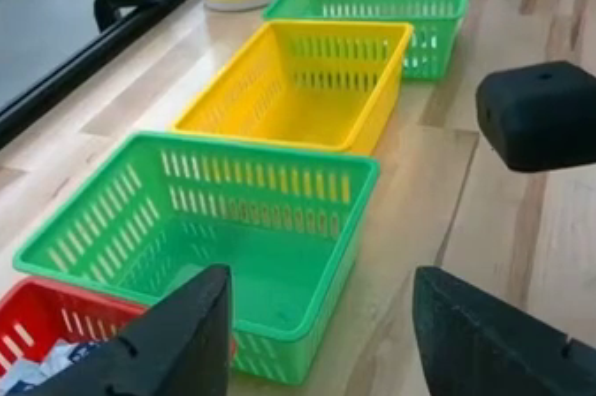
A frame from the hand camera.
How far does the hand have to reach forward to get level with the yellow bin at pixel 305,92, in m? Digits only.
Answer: 0.348
